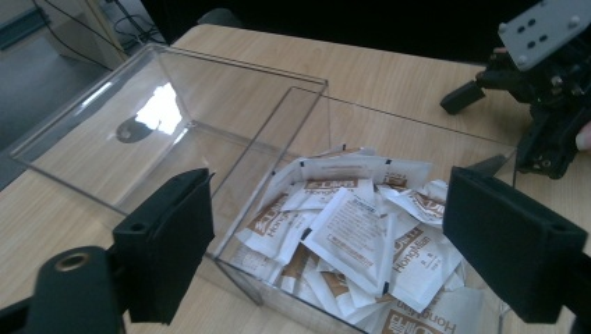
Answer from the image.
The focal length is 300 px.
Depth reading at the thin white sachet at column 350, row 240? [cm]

19.3 cm from the camera.

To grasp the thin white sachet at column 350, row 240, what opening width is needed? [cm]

Somewhere near 4.3 cm.

